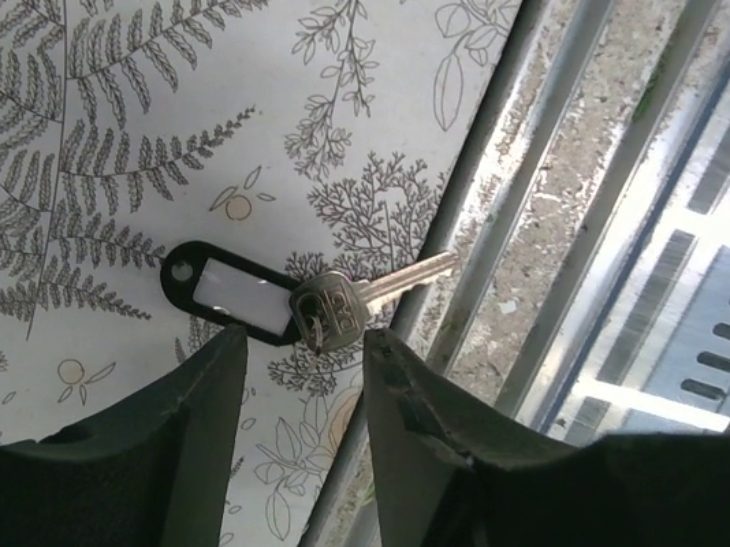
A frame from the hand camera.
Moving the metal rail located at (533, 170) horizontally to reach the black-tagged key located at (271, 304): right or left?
left
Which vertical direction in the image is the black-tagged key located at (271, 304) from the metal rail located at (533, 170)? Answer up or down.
down
